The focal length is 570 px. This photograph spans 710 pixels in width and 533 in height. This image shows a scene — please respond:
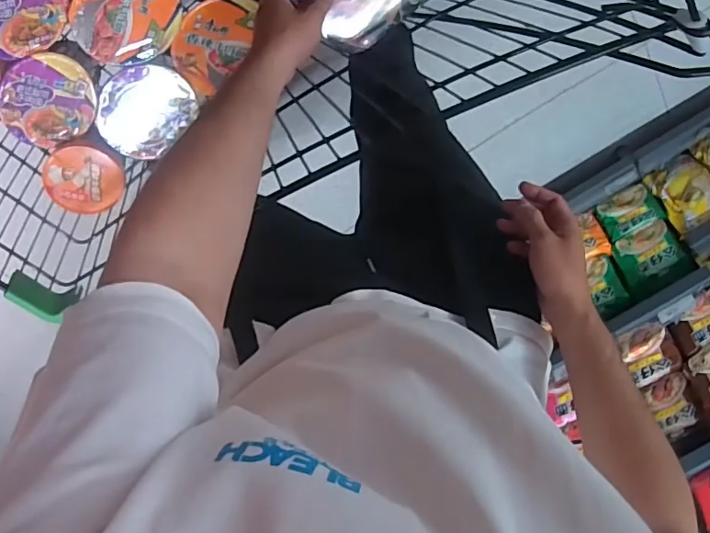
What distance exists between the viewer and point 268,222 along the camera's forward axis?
811mm

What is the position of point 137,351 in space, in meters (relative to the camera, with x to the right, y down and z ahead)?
(-0.113, 0.043, 0.279)

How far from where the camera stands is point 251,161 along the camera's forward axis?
0.44m

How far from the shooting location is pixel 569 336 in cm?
51.9

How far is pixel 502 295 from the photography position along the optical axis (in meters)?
0.58

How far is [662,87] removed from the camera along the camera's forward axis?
1.34m

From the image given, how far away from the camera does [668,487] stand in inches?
15.77

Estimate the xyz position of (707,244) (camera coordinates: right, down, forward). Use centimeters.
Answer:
(84.5, -8.4, 116.7)

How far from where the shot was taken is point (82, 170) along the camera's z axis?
66.6 cm

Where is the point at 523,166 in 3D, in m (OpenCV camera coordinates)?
(0.438, -0.266, 1.415)

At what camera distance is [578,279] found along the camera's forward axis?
20.72 inches

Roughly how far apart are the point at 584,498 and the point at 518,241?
1.237ft

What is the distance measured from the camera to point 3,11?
1.716 feet
